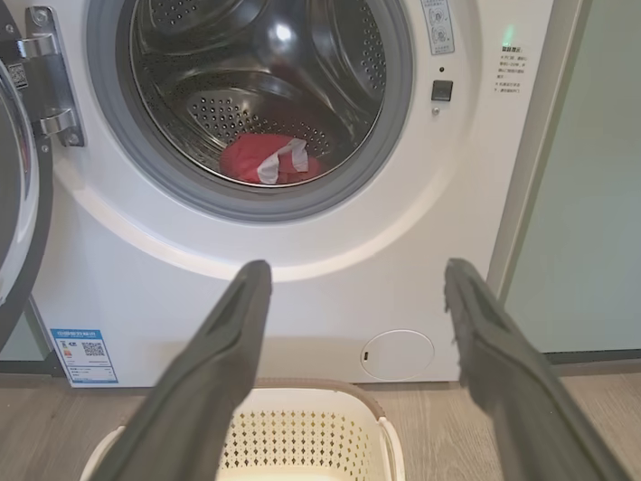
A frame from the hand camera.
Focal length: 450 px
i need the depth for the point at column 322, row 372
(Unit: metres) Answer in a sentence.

The depth of the point at column 322, row 372 is 0.693 metres.

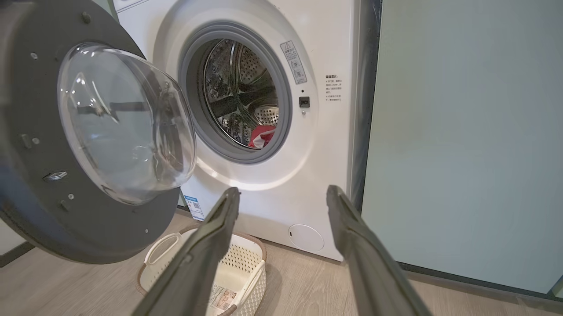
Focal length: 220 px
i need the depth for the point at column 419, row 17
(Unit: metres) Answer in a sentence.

The depth of the point at column 419, row 17 is 0.308 metres.

